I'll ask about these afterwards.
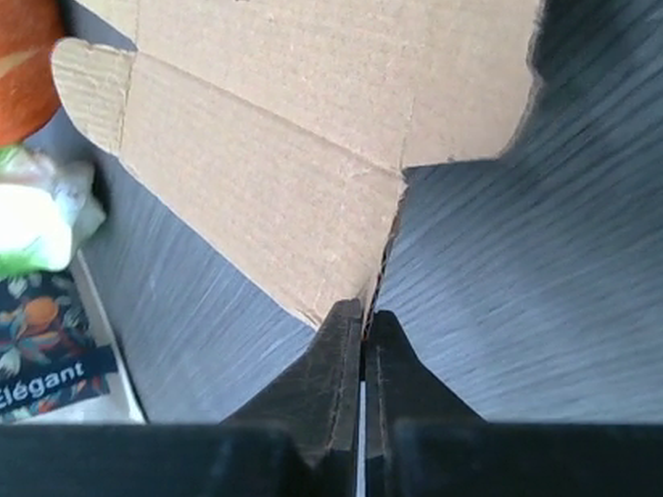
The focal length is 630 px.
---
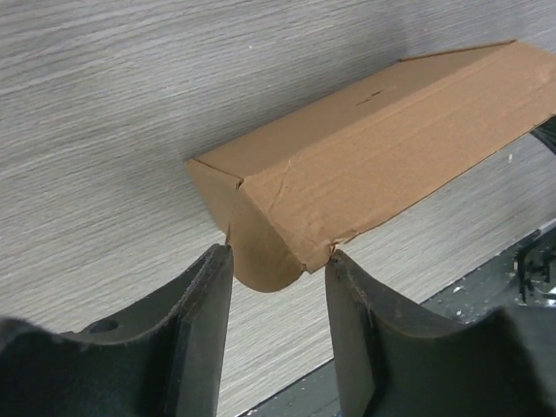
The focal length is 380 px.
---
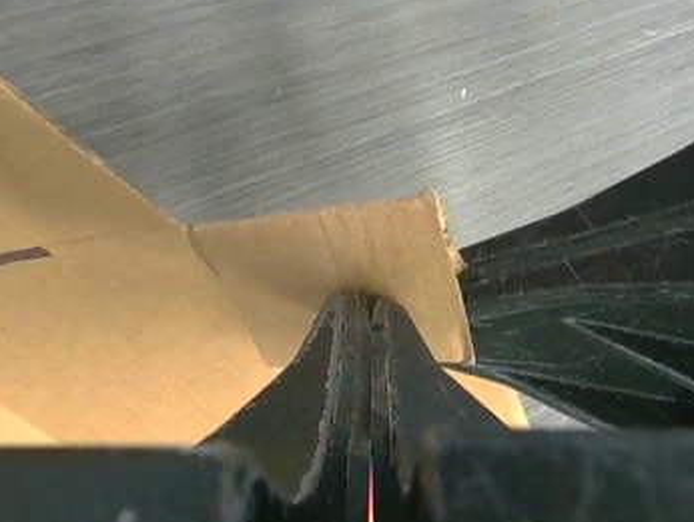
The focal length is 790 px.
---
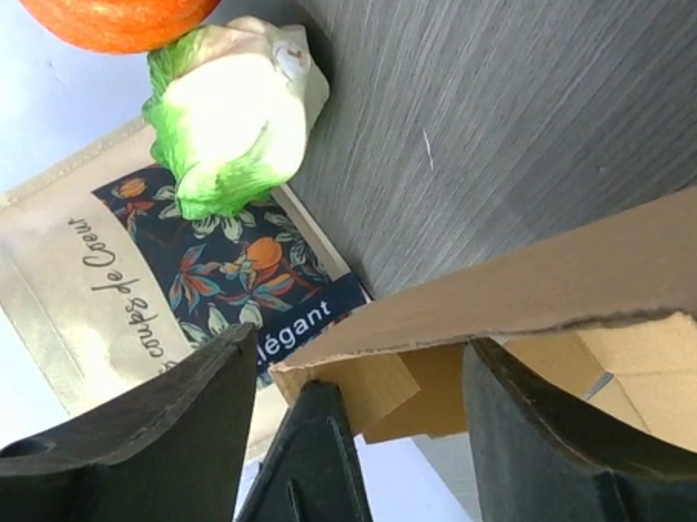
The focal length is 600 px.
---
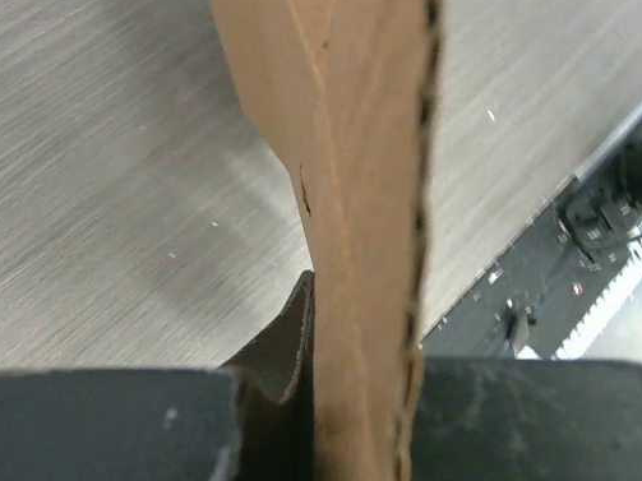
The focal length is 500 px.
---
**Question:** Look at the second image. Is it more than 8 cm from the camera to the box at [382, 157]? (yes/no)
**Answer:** yes

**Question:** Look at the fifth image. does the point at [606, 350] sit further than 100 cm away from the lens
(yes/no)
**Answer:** no

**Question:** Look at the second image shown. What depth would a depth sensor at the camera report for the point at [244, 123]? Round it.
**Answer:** 24 cm

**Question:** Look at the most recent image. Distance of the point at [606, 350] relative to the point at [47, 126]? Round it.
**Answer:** 50 cm

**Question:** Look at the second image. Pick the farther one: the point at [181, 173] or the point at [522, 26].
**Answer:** the point at [522, 26]

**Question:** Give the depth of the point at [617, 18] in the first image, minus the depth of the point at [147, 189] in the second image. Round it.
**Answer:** -11 cm

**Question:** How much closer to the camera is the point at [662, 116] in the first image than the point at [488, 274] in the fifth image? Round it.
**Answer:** 30 cm

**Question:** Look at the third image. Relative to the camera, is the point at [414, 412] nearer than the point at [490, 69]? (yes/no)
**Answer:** yes

